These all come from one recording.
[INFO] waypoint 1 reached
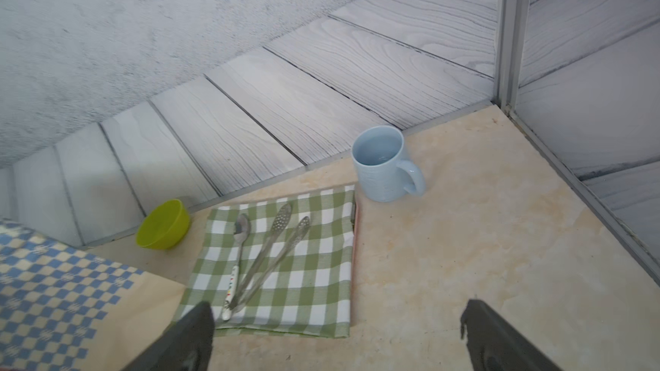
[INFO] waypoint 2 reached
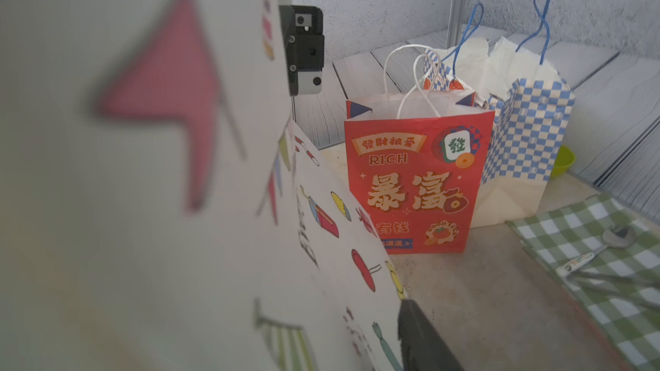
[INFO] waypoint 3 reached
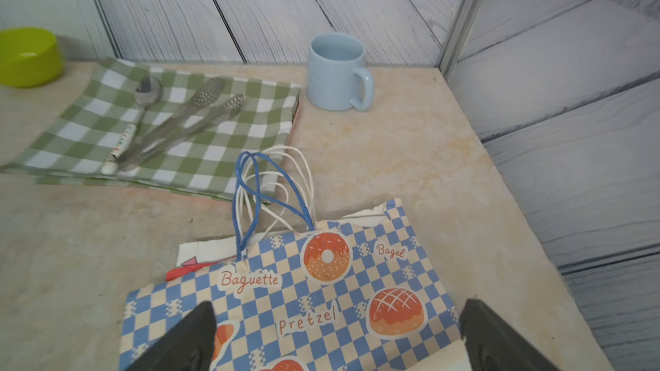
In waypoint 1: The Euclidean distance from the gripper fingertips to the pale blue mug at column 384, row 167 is 28.6 centimetres.
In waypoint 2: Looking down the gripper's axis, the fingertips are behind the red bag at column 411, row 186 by 28.4 centimetres.
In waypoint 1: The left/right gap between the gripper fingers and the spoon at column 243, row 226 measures 19.4 centimetres left.
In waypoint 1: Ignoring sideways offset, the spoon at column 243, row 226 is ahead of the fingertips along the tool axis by 32.3 centimetres.
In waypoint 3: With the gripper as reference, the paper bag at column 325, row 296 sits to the left.
